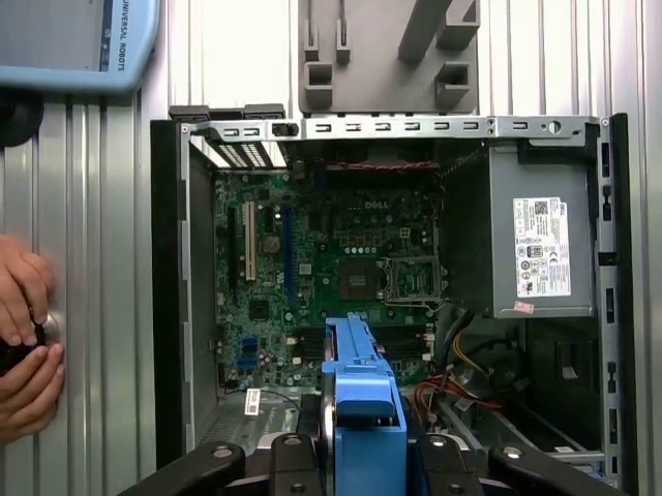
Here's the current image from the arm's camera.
Prompt: Which has more distance from the camera: the blue carrier located at (357, 403) or the spot at pixel (43, 194)?
[A] the blue carrier located at (357, 403)
[B] the spot at pixel (43, 194)
Response: [B]

Prompt: What is the distance between the camera and the motherboard located at (332, 270)?
[A] 46 cm
[B] 87 cm
Response: [A]

Prompt: Tell me the distance from the viewpoint to the spot at pixel (320, 105).
[A] 22 cm
[B] 47 cm
Response: [B]

Prompt: Report the point-to-point distance between the spot at pixel (62, 438) and the motherboard located at (332, 270).
[A] 7 cm
[B] 21 cm
[C] 12 cm
[D] 37 cm
Response: [D]

Prompt: camera to the spot at pixel (385, 243) distance pls
[A] 46 cm
[B] 28 cm
Response: [A]

Prompt: Let me know the depth of the spot at pixel (598, 63).
[A] 49 cm
[B] 25 cm
[C] 69 cm
[D] 35 cm
Response: [A]

Prompt: Compute the norm of the vector from the spot at pixel (320, 105) to the blue carrier located at (357, 403).
[A] 23 cm
[B] 41 cm
Response: [B]

